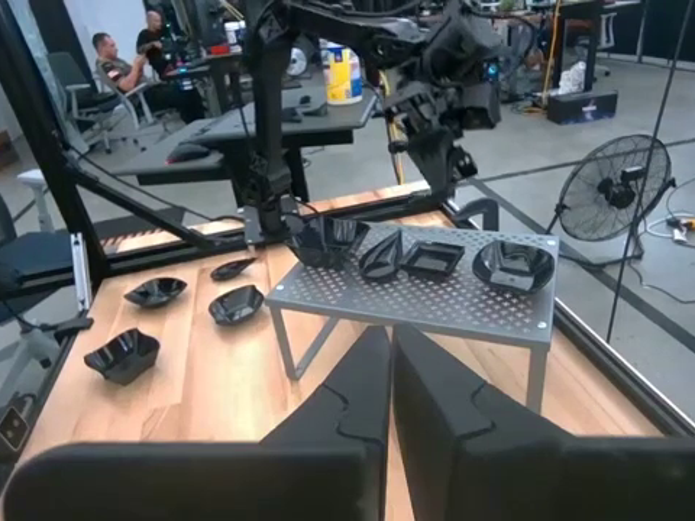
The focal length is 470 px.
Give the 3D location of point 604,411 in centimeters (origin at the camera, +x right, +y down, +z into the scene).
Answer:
(29.1, 17.1, 52.7)

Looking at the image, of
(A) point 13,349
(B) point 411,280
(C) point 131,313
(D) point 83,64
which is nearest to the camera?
(B) point 411,280

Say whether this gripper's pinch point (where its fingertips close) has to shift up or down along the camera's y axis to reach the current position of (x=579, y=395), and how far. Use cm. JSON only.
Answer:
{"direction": "down", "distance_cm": 14.1}

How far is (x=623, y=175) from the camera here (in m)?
2.039

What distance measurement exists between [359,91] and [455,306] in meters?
1.052

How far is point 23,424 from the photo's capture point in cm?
59.4

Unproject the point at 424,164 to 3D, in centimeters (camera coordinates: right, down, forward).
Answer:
(9.4, -11.7, 57.2)

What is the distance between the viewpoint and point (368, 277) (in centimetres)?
56.0

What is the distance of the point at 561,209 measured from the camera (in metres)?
2.175

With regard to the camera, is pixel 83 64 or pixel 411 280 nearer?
pixel 411 280

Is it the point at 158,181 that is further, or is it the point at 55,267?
the point at 158,181

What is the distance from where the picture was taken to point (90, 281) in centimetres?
91.5

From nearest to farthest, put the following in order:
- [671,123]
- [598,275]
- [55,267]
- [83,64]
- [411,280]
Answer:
[411,280]
[55,267]
[598,275]
[671,123]
[83,64]

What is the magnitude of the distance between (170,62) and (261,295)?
4086mm

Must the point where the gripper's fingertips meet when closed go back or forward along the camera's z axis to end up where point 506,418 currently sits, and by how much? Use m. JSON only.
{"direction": "back", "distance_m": 0.046}

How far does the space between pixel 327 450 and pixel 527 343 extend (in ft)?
1.516

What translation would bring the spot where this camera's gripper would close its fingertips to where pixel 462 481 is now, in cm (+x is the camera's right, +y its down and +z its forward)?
(0.4, 0.9, -5.0)

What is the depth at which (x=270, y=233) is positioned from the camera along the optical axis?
98.9cm

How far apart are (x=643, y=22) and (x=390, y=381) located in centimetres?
541.9

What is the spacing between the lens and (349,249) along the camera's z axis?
1.945 ft

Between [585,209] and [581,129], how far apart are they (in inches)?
83.64

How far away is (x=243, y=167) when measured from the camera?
1.316 m

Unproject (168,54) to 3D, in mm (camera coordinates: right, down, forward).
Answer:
(-1601, -1848, 4194)

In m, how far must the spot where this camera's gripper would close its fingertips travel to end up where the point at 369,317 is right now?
0.411

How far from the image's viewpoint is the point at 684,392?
1.545m

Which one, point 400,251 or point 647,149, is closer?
point 400,251

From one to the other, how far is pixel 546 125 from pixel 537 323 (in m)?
4.144
